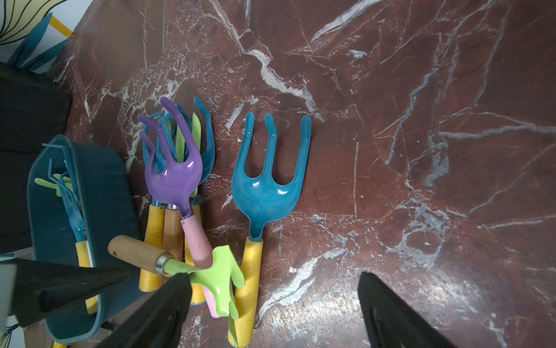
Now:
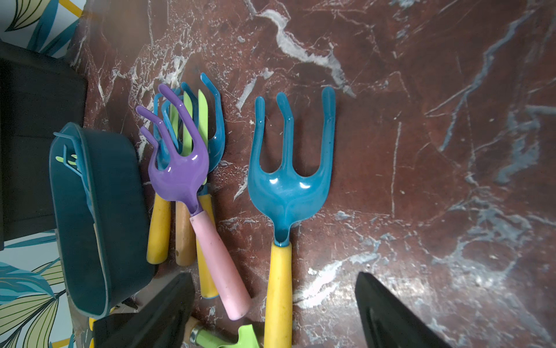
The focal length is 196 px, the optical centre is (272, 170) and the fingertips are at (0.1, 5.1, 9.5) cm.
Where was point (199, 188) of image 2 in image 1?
[190, 196]
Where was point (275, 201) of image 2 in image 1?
[253, 202]
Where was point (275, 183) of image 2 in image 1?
[255, 187]
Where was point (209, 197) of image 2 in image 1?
[199, 207]
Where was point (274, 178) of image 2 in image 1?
[255, 182]
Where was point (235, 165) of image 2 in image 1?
[223, 177]
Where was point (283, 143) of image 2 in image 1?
[266, 154]
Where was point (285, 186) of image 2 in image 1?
[264, 191]
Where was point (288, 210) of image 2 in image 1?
[264, 211]
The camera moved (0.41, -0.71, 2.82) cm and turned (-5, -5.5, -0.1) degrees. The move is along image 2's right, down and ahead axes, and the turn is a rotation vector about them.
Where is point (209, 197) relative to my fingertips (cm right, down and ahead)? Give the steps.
Same point in image 1: (199, 207)
Lens distortion: small
Corrected for the turn = (199, 207) rotated by (5, 5.5, 0.1) degrees = (220, 189)
Disparity in x = 220 - 209 = 11 px
Pixels from centre = 220 - 272 = -52 px
Depth = (focal length * move right - pixels from centre * move ahead) / disparity = (196 * 0.41 - (-52) * 2.82) / 11 = (80.36 - (-146.64)) / 11 = 227 / 11 = 20.6 cm
Right of the camera ~ -6.6 cm
Down from the camera ~ 2.6 cm
Offset = (right, down, depth) - fingertips = (-6.6, 2.6, 20.6) - (0.1, 5.1, 9.5) = (-6.7, -2.5, 11.1) cm
Between the fingers? no
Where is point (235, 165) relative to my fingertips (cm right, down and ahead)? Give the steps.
Same point in image 1: (223, 177)
Lens distortion: small
Corrected for the turn = (223, 177) rotated by (5, 5.5, 0.1) degrees = (243, 160)
Disparity in x = 243 - 235 = 8 px, too small to triangulate
Depth ~ 20.7 cm
Right of the camera = (x - centre x) * depth / focal length = (235 - 272) * 20.7 / 196 = -3.9 cm
Down from the camera = (y - centre y) * depth / focal length = (165 - 170) * 20.7 / 196 = -0.5 cm
Offset = (right, down, depth) - fingertips = (-3.9, -0.5, 20.7) - (0.1, 5.1, 9.5) = (-4.0, -5.6, 11.2) cm
Between the fingers? no
